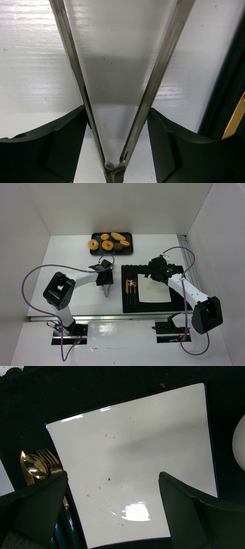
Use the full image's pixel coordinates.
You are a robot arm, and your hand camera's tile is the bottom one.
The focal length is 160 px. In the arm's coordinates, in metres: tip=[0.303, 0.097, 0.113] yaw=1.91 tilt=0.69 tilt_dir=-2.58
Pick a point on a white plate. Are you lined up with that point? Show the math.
White plate: pixel (139, 452)
Spot straight below the gripper: (125, 456)
Error right in the image ≈ 0.021 m
Error up in the image ≈ 0.008 m
Image right, in the arm's axes = (cos(yaw), sin(yaw)) = (cos(1.91), sin(1.91)) = (-0.333, 0.943)
Image up, in the arm's axes = (-sin(yaw), cos(yaw)) = (-0.943, -0.333)
Move = error right × image right + error up × image up = 0.021 × (-0.333, 0.943) + 0.008 × (-0.943, -0.333) = (-0.015, 0.017) m
New position = tip + move = (0.303, 0.097) + (-0.015, 0.017) = (0.288, 0.114) m
Distance to move = √((-0.015)² + 0.017²) = 0.023 m
Lined up (within 0.02 m)? 0.023 ≥ 0.02, so no
